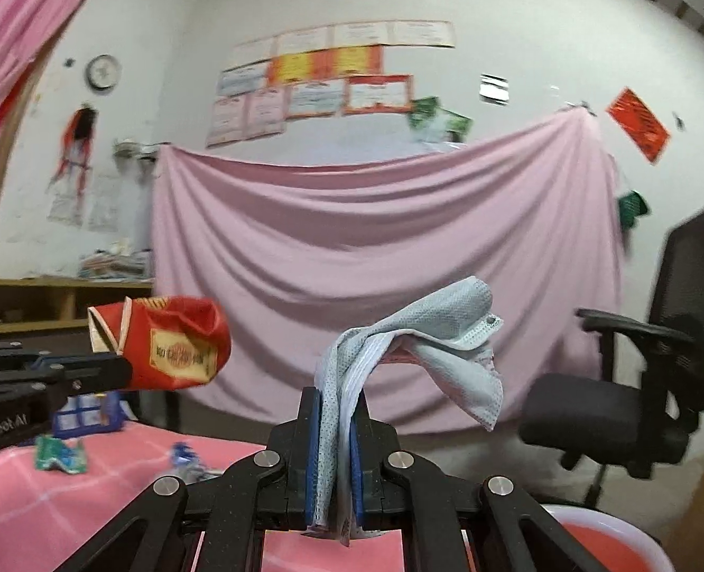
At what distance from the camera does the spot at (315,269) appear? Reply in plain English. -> 111.2 centimeters from the camera.
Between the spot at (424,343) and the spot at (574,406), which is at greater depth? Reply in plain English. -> That's the spot at (574,406).
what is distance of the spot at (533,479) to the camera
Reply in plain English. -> I'd estimate 95.3 centimeters.
